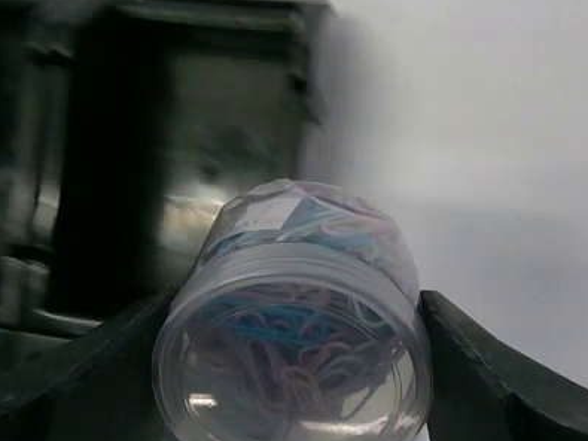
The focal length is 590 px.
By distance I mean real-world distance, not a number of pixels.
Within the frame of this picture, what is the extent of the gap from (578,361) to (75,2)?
1.053 feet

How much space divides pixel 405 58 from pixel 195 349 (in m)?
0.249

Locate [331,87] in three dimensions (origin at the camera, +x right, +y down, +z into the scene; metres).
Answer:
(0.021, -0.075, 0.331)

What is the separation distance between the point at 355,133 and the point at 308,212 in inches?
7.94

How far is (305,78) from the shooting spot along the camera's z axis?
0.255 m

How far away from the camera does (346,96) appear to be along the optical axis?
330mm

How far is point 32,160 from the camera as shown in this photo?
0.271 m

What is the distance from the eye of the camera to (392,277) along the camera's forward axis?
0.125 m

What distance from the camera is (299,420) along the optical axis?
12.6 cm

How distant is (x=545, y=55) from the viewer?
1.036ft

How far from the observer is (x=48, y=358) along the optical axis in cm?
9.9

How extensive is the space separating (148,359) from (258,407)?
26 mm

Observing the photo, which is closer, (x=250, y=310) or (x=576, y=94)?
(x=250, y=310)

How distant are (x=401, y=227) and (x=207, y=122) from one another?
0.125 m

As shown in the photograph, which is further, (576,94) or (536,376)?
(576,94)

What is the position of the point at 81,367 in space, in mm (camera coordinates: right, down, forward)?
(-34, 23, 93)

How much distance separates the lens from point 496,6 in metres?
0.319

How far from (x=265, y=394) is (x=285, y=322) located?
0.058 ft

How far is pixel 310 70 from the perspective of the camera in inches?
10.07

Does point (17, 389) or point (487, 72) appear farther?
point (487, 72)

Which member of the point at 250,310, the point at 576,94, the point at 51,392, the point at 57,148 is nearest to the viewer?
the point at 51,392

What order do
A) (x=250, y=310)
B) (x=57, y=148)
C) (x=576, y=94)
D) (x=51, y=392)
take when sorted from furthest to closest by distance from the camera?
(x=576, y=94) → (x=57, y=148) → (x=250, y=310) → (x=51, y=392)

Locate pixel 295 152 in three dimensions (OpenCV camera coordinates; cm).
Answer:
(0.1, -3.0, 25.8)
